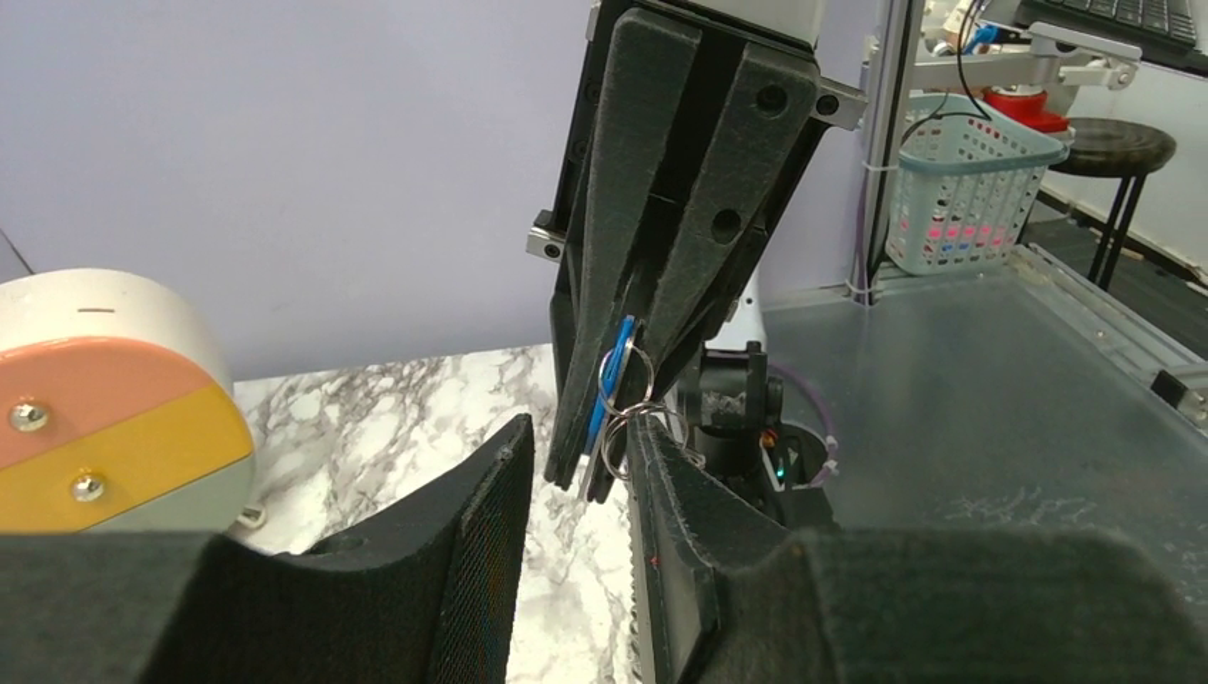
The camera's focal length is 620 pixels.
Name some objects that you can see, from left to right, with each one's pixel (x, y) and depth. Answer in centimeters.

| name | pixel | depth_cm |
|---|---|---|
| light green plastic basket | [967, 184] | 76.5 |
| red object | [1027, 110] | 113.5 |
| dark wooden stool | [1128, 153] | 140.1 |

